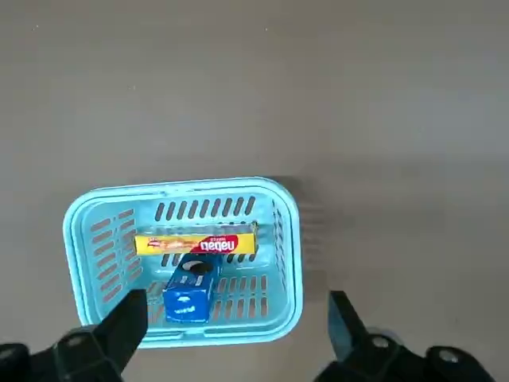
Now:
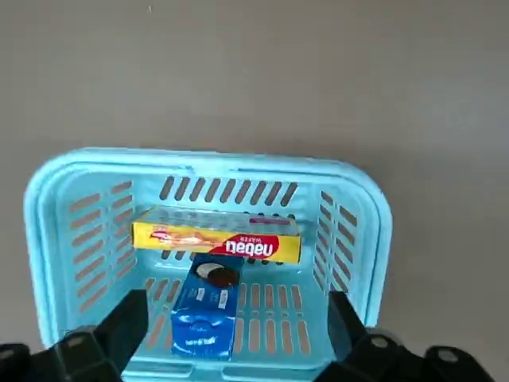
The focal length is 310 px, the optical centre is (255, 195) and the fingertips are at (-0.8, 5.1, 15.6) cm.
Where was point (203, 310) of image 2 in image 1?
[185, 288]
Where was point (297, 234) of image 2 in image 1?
[252, 233]
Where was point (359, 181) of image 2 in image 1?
[271, 188]
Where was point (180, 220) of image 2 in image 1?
[170, 233]
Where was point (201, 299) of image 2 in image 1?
[184, 282]
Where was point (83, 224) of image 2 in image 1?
[100, 240]
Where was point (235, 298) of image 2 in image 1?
[208, 280]
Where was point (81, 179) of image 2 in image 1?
[96, 209]
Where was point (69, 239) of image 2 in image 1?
[92, 250]
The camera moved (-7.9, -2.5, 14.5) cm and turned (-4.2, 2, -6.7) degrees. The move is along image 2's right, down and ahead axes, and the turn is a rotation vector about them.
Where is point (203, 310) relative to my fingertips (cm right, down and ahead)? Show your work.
Same point in image 1: (185, 288)
Lens distortion: small
With the camera's turn undone = (185, 288) rotated by (4.2, -2, 6.7) degrees = (166, 255)
Shift in y = 255 − 310 = -55 px
Pixels from centre = 255 − 195 = 60 px
Depth = (focal length × move down − pixels from centre × move ahead) ÷ shift = (310 × (-2.5) − 60 × 14.5) ÷ (-55) = (-775 − 870) ÷ (-55) = -1645 ÷ (-55) = 29.9 cm
Right of the camera = (x − centre x) × depth ÷ focal length = (203 − 255) × 29.9 ÷ 310 = -5.0 cm
Down from the camera = (y − centre y) × depth ÷ focal length = (310 − 195) × 29.9 ÷ 310 = 11.1 cm
Offset = (right, down, depth) − fingertips = (-5.0, 11.1, 29.9) − (-0.8, 5.1, 15.6) = (-4.2, 6.0, 14.3) cm
Is that point where the fingertips would close? no
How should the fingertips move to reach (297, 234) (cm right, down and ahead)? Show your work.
Same point in image 1: (252, 233)
Lens distortion: small
With the camera's turn undone = (252, 233) rotated by (4.2, -2, 6.7) degrees = (238, 209)
Shift in x = 238 − 297 = -59 px
Pixels from centre = 238 − 255 = -17 px
Depth = (focal length × move right − pixels from centre × move ahead) ÷ shift = (310 × (-7.9) − (-17) × 14.5) ÷ (-59) = (-2449 − (-246.5)) ÷ (-59) = -2202.5 ÷ (-59) = 37.3 cm
Right of the camera = (x − centre x) × depth ÷ focal length = (297 − 255) × 37.3 ÷ 310 = 5.1 cm
Down from the camera = (y − centre y) × depth ÷ focal length = (234 − 195) × 37.3 ÷ 310 = 4.7 cm
Offset = (right, down, depth) − fingertips = (5.1, 4.7, 37.3) − (-0.8, 5.1, 15.6) = (5.9, -0.4, 21.7) cm
Is that point where the fingertips would close? no
